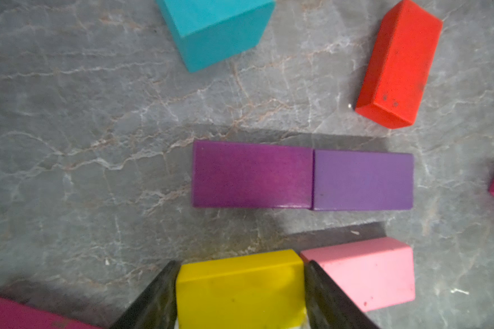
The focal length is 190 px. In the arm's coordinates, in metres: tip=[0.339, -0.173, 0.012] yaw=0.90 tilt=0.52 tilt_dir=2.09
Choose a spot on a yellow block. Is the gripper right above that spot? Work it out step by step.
Yellow block: at (245, 291)
Going straight down, the gripper lands at: (240, 268)
Error right in the picture ≈ 0.001 m
Error up in the picture ≈ -0.004 m
Picture right, in the arm's axes = (cos(yaw), sin(yaw)) = (cos(0.90), sin(0.90)) = (0.622, 0.783)
Picture up, in the arm's axes = (-sin(yaw), cos(yaw)) = (-0.783, 0.622)
Move = error right × picture right + error up × picture up = 0.001 × (0.622, 0.783) + (-0.004) × (-0.783, 0.622) = (0.004, -0.002) m
Goal = tip + move = (0.339, -0.173) + (0.004, -0.002) = (0.343, -0.175) m
Distance to move = √(0.004² + (-0.002)²) = 0.004 m
Lined up (within 0.02 m)? 0.004 < 0.02, so yes
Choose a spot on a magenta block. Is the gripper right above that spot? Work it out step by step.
Magenta block: at (245, 175)
Going straight down, the gripper lands at: (240, 268)
Error right in the picture ≈ 0.002 m
Error up in the picture ≈ 0.045 m
Picture right, in the arm's axes = (cos(yaw), sin(yaw)) = (cos(0.90), sin(0.90)) = (0.622, 0.783)
Picture up, in the arm's axes = (-sin(yaw), cos(yaw)) = (-0.783, 0.622)
Move = error right × picture right + error up × picture up = 0.002 × (0.622, 0.783) + 0.045 × (-0.783, 0.622) = (-0.034, 0.030) m
Goal = tip + move = (0.339, -0.173) + (-0.034, 0.030) = (0.305, -0.143) m
Distance to move = √((-0.034)² + 0.030²) = 0.045 m
Lined up (within 0.02 m)? 0.045 ≥ 0.02, so no
